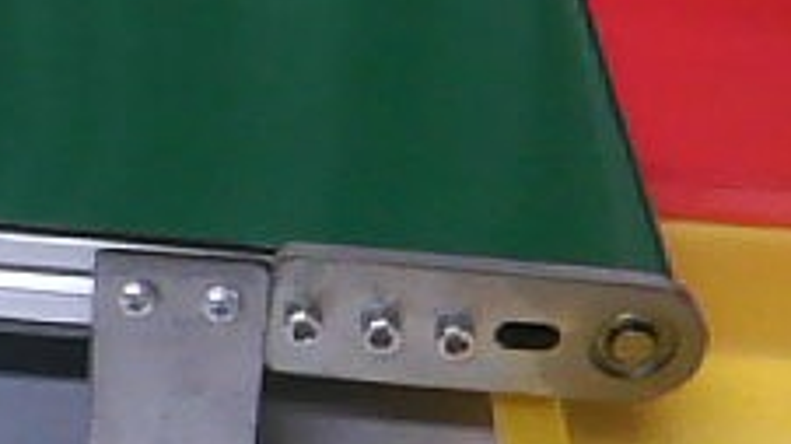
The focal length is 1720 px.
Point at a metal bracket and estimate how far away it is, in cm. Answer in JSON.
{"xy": [180, 319], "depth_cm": 32.4}
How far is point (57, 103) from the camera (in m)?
0.362
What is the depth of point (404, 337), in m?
0.321
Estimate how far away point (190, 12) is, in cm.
40.2
